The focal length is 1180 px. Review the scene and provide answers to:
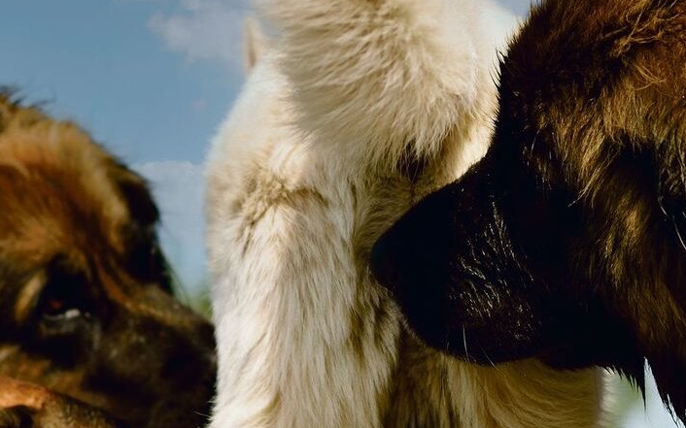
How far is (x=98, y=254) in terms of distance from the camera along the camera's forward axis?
4379 mm

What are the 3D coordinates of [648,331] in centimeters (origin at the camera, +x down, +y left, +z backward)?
(25, -65, -251)

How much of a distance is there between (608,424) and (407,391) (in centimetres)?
55

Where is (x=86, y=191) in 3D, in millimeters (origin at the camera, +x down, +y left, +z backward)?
(-84, 961, -4439)

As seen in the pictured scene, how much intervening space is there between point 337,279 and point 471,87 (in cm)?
56

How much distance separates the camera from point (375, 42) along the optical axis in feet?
8.27

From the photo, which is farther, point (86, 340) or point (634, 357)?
point (86, 340)

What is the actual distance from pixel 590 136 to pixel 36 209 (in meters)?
2.45

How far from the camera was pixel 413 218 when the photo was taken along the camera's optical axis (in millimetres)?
2724

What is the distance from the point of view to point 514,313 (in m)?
2.66

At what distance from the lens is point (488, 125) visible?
111 inches

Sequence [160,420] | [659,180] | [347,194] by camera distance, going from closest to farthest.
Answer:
[659,180], [347,194], [160,420]

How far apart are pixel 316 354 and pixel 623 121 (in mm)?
957

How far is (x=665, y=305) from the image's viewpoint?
246 cm

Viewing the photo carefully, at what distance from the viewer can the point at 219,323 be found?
10.7ft

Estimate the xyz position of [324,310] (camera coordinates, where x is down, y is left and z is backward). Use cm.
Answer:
(23, 5, -286)

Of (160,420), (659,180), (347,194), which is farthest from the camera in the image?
(160,420)

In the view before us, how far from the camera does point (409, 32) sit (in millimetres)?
2550

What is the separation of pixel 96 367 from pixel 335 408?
166 cm

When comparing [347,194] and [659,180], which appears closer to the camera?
[659,180]

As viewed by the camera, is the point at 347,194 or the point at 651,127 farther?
the point at 347,194

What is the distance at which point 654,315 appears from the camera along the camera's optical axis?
2483 mm

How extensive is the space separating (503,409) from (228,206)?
890 mm
